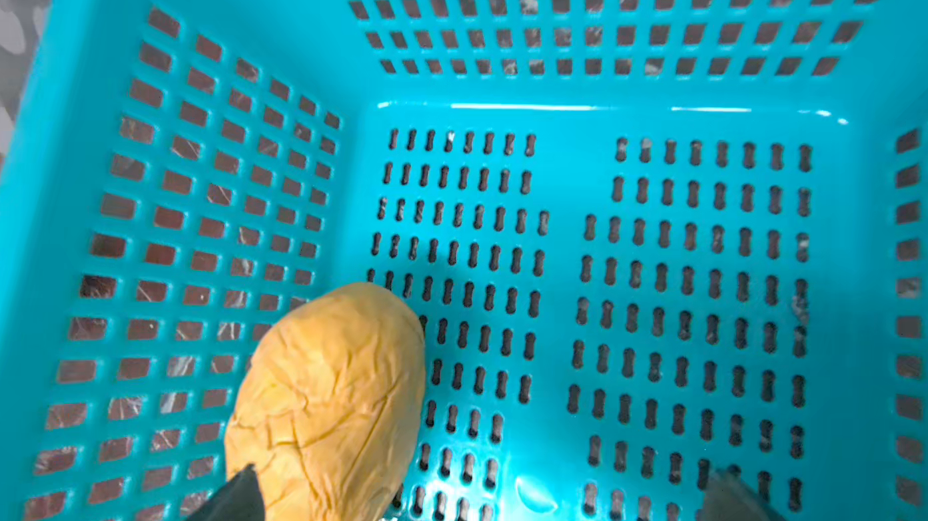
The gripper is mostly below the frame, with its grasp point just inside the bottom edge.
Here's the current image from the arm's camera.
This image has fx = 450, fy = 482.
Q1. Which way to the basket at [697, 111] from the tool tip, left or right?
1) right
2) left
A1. 1)

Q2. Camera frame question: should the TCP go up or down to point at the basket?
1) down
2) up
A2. 2)

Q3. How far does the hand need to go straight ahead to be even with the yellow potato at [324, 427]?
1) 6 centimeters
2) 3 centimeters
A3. 2)

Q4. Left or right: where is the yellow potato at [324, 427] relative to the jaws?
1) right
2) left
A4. 2)

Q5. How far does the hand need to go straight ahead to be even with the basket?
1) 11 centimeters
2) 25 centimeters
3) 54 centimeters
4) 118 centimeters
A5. 1)

